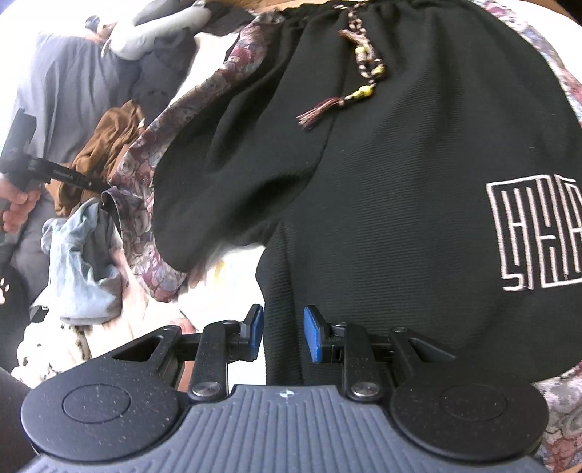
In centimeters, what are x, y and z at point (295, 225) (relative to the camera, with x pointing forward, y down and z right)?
(22.9, -1.8, 0.4)

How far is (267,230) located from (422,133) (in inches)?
6.26

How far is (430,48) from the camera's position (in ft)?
0.600

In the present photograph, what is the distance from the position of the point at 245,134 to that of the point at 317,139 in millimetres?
87

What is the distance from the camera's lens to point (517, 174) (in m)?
0.136

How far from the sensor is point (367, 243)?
0.193m

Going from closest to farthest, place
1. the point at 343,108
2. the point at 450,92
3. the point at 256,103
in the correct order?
the point at 450,92 → the point at 343,108 → the point at 256,103

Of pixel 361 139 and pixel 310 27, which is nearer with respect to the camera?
pixel 361 139

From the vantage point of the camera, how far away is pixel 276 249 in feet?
0.747

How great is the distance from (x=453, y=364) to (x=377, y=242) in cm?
13.5

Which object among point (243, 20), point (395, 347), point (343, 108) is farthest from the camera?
point (243, 20)

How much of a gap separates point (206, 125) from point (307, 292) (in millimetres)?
225

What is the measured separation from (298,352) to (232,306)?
8.8 cm

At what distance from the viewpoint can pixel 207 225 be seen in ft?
0.854

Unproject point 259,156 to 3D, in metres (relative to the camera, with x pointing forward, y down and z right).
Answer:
(0.262, -0.092, -0.031)

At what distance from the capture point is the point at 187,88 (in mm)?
441

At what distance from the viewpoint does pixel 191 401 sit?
53 mm

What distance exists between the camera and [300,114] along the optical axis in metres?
0.253

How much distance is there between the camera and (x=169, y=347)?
0.072 m

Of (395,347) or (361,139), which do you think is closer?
(395,347)

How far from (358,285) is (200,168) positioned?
0.695ft

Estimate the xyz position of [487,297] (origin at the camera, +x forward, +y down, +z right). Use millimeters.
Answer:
(136, 32, 125)

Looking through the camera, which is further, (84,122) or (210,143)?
(84,122)
